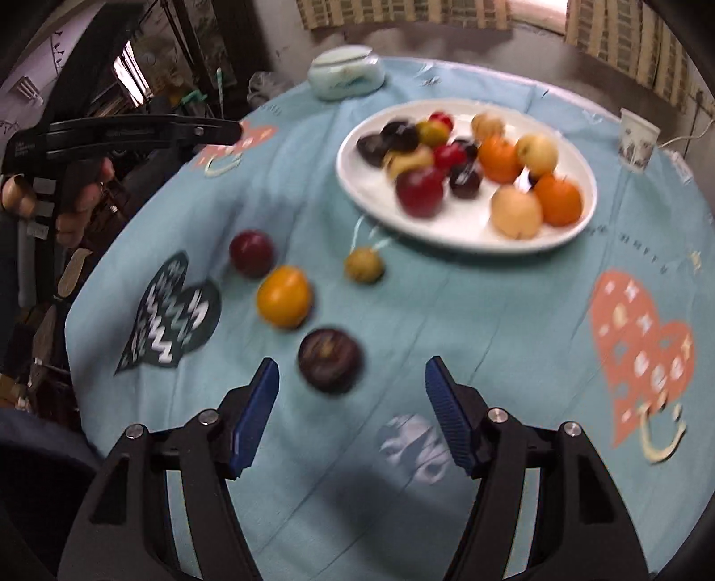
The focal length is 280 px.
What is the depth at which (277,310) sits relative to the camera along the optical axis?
17.2 centimetres

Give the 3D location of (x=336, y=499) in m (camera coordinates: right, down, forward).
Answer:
(-0.011, 0.121, 0.127)

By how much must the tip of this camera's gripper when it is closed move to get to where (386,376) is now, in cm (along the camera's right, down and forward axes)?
(1.9, 1.5, 3.3)

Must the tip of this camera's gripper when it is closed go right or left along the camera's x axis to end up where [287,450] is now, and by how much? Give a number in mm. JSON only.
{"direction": "left", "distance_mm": 43}

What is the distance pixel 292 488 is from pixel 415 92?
1.692 feet

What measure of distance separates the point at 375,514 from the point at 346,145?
0.30m

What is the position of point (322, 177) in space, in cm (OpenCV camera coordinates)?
(-3.2, -11.7, 26.2)

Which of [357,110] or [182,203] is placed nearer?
[182,203]

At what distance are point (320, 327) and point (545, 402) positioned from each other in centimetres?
15.4

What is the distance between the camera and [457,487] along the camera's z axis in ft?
0.39

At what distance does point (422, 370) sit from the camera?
0.16m

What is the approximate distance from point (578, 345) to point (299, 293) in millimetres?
196

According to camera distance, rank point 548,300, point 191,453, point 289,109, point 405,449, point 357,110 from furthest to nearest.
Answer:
point 289,109 > point 357,110 > point 548,300 > point 405,449 > point 191,453

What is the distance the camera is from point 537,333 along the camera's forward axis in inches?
5.97

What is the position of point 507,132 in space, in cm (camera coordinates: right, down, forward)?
(18.2, -19.0, 24.8)

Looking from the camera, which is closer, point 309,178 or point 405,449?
point 405,449

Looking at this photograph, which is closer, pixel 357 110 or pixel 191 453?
pixel 191 453

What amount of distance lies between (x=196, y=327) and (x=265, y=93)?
1151 millimetres

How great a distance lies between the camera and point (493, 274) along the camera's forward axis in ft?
0.59

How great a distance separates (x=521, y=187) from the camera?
0.21 m

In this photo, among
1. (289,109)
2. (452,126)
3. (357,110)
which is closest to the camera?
(452,126)

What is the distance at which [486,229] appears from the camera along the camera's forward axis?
0.628 ft

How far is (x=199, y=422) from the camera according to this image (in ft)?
0.22

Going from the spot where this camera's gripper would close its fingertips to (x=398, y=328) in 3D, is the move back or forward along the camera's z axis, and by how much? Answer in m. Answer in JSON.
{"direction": "forward", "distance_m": 0.046}

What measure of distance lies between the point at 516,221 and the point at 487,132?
14.6 centimetres

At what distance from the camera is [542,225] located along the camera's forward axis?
0.17 meters

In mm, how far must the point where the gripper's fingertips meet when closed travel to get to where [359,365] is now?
34
